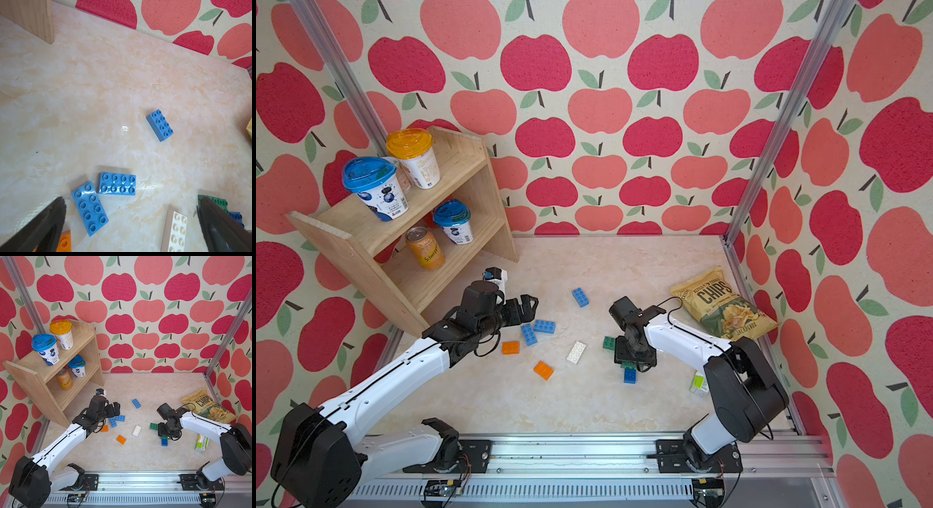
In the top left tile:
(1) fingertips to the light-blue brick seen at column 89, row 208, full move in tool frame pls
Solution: Go 0.066 m left, 0.113 m down and 0.072 m forward.
